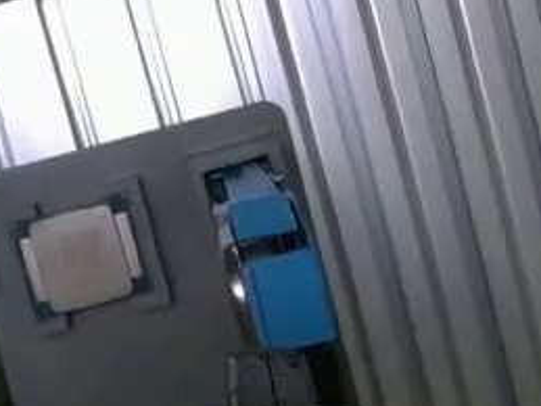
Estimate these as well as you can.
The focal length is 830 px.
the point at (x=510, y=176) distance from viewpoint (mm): 392
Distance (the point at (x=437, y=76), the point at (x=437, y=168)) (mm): 42
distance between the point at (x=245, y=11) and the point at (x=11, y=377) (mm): 198
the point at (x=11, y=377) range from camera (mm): 376
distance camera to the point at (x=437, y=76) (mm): 383
